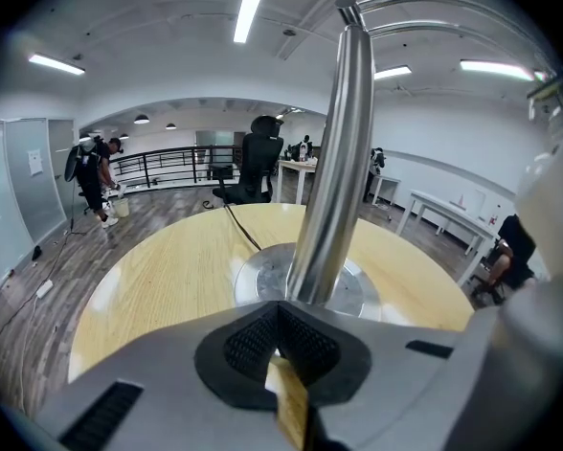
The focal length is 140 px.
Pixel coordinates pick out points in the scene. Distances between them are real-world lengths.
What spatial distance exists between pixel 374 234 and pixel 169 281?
1.353ft

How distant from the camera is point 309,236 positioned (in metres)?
0.103

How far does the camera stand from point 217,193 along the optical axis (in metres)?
1.384

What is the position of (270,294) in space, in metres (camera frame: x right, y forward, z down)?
(-0.010, 0.127, 0.065)

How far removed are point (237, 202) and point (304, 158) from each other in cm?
101.9

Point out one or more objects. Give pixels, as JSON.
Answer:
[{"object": "upright post", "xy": [336, 155]}]

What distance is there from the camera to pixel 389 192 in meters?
3.525

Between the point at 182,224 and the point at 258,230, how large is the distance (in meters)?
0.169

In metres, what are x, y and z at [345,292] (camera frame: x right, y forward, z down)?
(0.065, 0.133, 0.068)

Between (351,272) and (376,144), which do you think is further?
(376,144)

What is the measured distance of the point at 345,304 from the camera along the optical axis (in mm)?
123

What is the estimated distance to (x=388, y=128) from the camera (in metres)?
3.021

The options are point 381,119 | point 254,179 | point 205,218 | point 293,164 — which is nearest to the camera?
point 205,218

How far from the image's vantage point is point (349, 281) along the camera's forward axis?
0.481 feet

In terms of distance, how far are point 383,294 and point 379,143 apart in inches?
190.46

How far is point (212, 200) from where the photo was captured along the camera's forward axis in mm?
2379

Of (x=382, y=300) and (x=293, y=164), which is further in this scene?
(x=293, y=164)

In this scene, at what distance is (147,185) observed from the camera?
2775 millimetres
